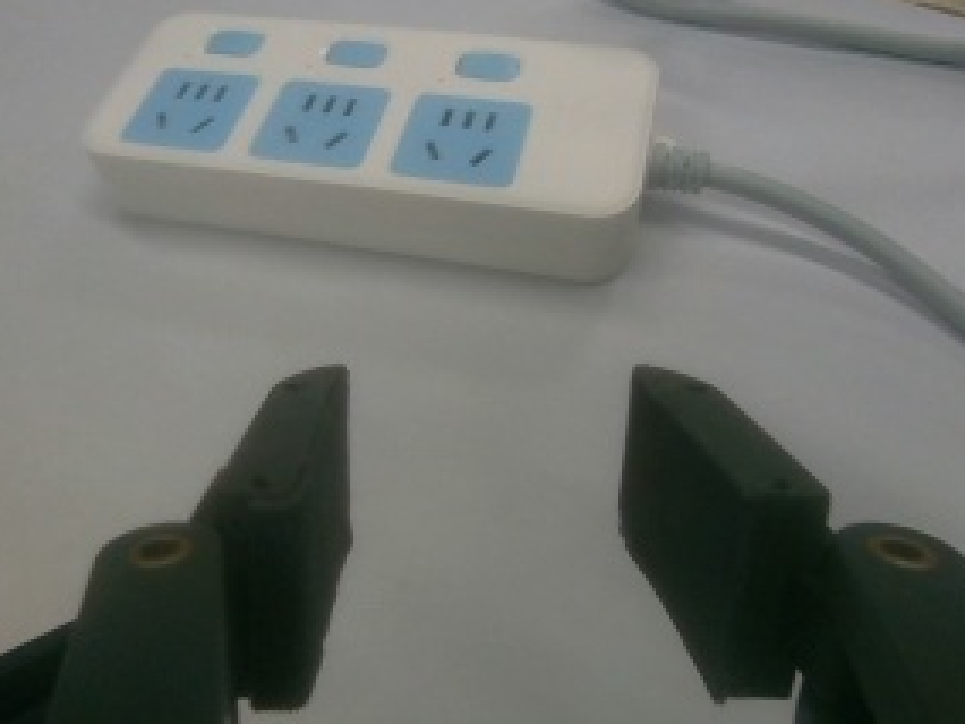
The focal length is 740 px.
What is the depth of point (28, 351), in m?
0.218
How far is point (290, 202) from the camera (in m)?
0.213
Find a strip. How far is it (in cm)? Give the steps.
Position in the image: (385, 147)
Edge pixels: (104, 102), (647, 170)
Apparent size = √((647 − 104)² + (170 − 102)²) = 547 px
True size ≈ 16.4 cm
Distance from the camera = focal length × true size ÷ apparent size = 740 × 16.4 ÷ 547 = 22.2 cm
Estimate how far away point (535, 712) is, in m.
0.157
